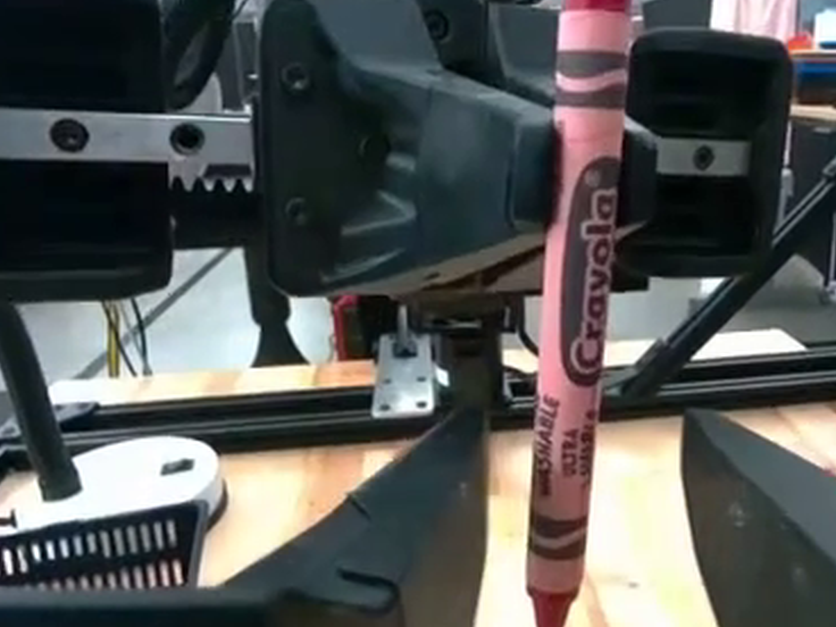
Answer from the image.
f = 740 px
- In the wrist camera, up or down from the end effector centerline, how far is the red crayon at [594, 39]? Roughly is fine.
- up: 6 cm
